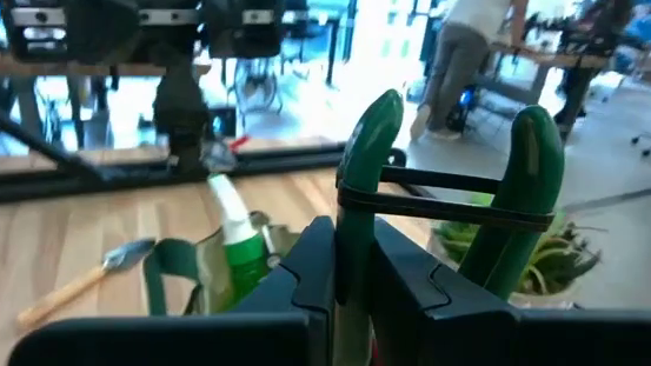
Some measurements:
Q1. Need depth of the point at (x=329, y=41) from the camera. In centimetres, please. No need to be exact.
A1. roughly 426 cm

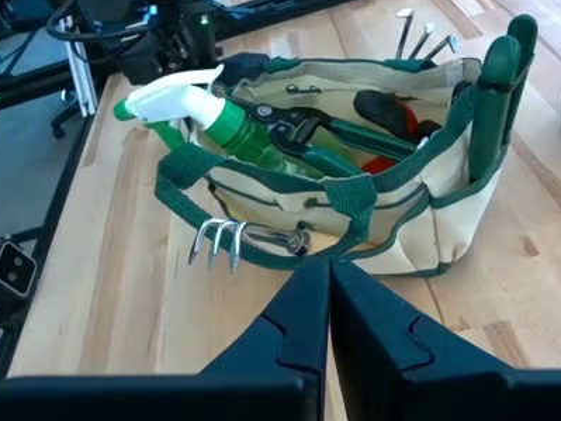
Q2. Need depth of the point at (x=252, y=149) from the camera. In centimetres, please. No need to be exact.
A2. roughly 32 cm

